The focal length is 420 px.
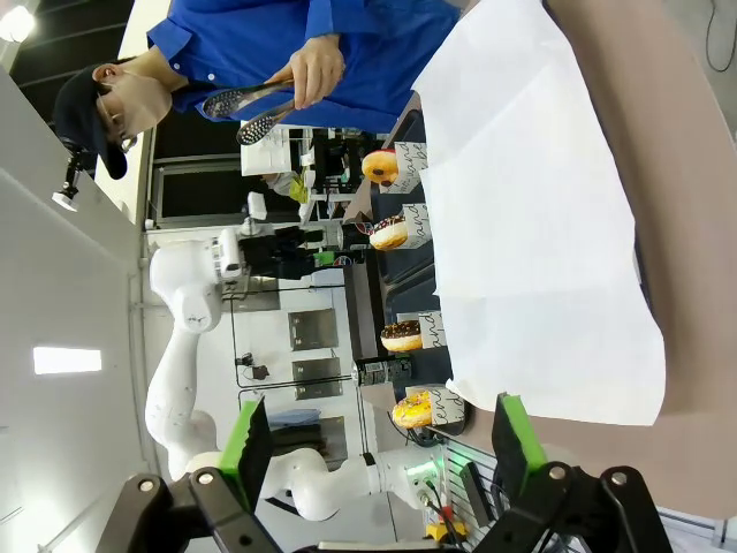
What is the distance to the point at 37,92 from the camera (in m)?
2.793

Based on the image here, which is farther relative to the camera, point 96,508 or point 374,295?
point 96,508

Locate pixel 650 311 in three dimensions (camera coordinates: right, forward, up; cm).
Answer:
(19.4, 24.3, -1.9)

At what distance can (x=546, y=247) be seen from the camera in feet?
1.216

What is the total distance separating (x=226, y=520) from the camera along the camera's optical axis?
0.079m

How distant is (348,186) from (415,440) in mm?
2325

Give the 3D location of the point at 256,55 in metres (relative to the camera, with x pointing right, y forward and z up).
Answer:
(-0.196, 0.631, 0.397)

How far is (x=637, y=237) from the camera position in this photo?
0.919 ft

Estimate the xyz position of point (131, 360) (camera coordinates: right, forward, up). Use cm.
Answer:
(-196.7, 303.5, -62.4)

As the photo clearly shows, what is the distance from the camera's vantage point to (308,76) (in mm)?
542

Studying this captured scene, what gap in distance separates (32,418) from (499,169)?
2569mm

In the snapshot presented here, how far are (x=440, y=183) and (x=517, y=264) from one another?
165mm

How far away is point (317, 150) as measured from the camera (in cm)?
298.9

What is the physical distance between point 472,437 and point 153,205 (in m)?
4.256

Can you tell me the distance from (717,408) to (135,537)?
0.326 m

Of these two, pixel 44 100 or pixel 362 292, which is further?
pixel 44 100

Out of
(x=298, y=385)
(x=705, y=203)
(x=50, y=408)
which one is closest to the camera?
(x=705, y=203)

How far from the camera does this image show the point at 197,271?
0.708m

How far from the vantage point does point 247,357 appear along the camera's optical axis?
326.2cm

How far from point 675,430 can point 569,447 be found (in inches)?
5.37

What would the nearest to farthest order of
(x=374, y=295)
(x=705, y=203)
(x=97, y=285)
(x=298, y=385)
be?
(x=705, y=203) < (x=374, y=295) < (x=97, y=285) < (x=298, y=385)

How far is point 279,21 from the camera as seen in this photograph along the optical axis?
604 millimetres

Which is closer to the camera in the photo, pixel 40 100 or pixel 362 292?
pixel 362 292
